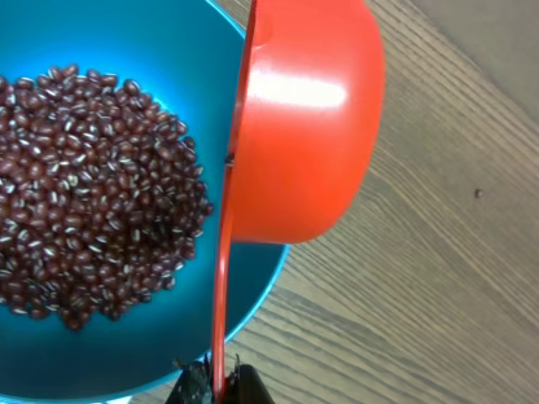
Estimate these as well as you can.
**Does forward motion of 0.05 metres put the gripper's fingertips on the far side of the point level with the orange scoop at column 310, row 92?**
yes

**On which side of the orange scoop at column 310, row 92 does the gripper appear in the picture, right or left?**
left

